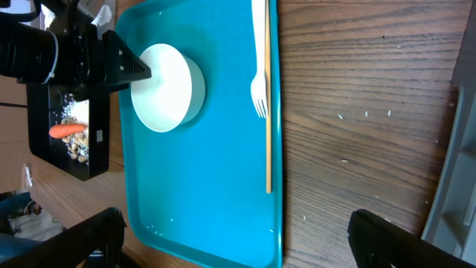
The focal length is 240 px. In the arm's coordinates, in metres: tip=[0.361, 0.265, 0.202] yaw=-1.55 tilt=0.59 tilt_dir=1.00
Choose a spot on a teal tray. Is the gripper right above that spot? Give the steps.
Teal tray: pixel (205, 215)
Spot straight below the gripper: (325, 146)
Offset right in the image ≈ -0.171 m
Offset up in the image ≈ -0.123 m
Image right, in the arm's axes = (cos(yaw), sin(yaw)) = (cos(-1.55), sin(-1.55)) = (0.021, -1.000)
Image up, in the arm's axes = (-sin(yaw), cos(yaw)) = (1.000, 0.021)
Move = offset right × image right + offset up × image up = -0.171 × (0.021, -1.000) + (-0.123) × (1.000, 0.021) = (-0.127, 0.168) m
New position = tip + move = (0.361, 0.265) + (-0.127, 0.168) = (0.234, 0.433) m
Distance to move = √((-0.127)² + 0.168²) = 0.211 m
Lined up (within 0.02 m)? 0.211 ≥ 0.02, so no
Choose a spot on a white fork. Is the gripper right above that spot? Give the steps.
White fork: pixel (260, 103)
Spot straight below the gripper: (325, 146)
Offset right in the image ≈ -0.075 m
Offset up in the image ≈ 0.047 m
Image right, in the arm's axes = (cos(yaw), sin(yaw)) = (cos(-1.55), sin(-1.55)) = (0.021, -1.000)
Image up, in the arm's axes = (-sin(yaw), cos(yaw)) = (1.000, 0.021)
Move = offset right × image right + offset up × image up = -0.075 × (0.021, -1.000) + 0.047 × (1.000, 0.021) = (0.045, 0.076) m
New position = tip + move = (0.361, 0.265) + (0.045, 0.076) = (0.406, 0.341) m
Distance to move = √(0.045² + 0.076²) = 0.088 m
Lined up (within 0.02 m)? 0.088 ≥ 0.02, so no
